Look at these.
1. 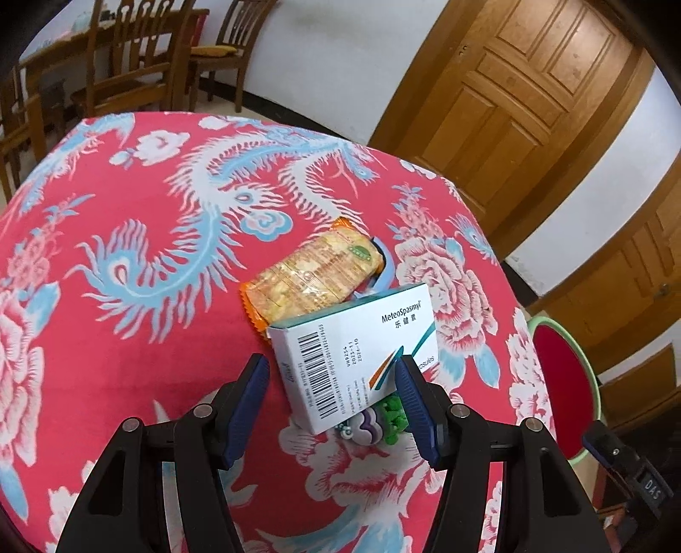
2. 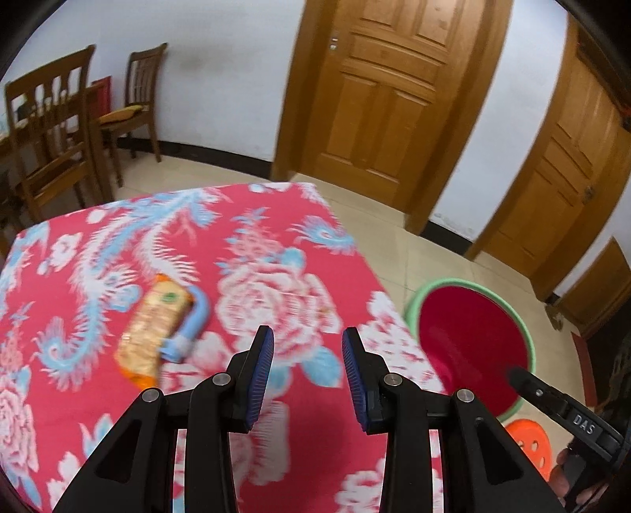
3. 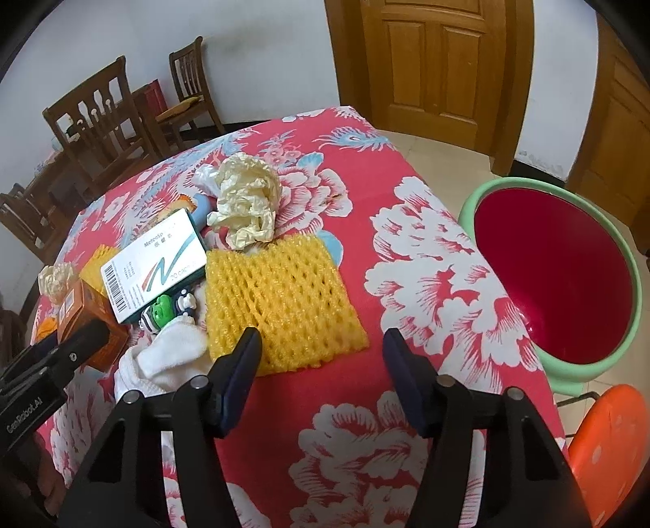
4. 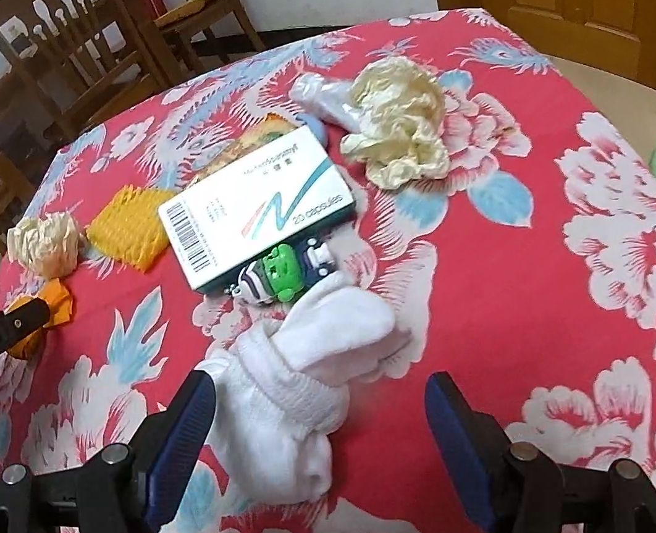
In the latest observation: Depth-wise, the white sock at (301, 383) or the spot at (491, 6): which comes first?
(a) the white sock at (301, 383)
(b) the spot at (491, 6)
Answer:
(a) the white sock at (301, 383)
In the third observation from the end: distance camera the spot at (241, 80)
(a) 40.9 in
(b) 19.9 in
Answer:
(a) 40.9 in
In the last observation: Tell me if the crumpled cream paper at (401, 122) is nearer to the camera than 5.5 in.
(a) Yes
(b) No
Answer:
(b) No
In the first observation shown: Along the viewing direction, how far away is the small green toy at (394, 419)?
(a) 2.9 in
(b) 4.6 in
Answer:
(b) 4.6 in
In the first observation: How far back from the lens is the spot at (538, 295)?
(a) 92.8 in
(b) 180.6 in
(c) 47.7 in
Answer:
(c) 47.7 in
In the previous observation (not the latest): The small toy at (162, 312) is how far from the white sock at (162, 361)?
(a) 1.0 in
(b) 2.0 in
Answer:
(b) 2.0 in
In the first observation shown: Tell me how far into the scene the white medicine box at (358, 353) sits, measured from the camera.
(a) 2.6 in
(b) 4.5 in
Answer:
(b) 4.5 in
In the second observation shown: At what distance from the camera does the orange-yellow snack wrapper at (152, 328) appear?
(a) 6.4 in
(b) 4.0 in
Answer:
(a) 6.4 in
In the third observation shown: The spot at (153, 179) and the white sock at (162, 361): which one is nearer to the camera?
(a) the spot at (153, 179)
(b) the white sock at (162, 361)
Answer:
(b) the white sock at (162, 361)
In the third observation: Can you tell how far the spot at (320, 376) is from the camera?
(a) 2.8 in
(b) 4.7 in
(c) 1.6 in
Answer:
(b) 4.7 in
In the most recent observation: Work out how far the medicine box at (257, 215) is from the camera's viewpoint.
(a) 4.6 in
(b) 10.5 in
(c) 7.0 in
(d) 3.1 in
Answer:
(c) 7.0 in
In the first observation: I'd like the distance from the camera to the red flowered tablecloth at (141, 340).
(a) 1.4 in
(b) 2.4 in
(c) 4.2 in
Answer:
(c) 4.2 in
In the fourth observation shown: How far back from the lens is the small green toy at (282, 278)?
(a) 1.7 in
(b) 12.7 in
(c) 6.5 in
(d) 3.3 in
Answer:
(c) 6.5 in
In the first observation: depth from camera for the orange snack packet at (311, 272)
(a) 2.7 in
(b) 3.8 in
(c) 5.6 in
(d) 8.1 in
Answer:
(c) 5.6 in
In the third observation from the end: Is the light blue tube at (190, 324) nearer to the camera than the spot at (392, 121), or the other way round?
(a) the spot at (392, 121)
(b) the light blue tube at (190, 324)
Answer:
(b) the light blue tube at (190, 324)
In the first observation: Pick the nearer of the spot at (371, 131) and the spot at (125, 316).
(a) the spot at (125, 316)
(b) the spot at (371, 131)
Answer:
(a) the spot at (125, 316)
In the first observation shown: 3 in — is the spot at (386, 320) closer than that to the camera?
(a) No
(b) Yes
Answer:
(a) No
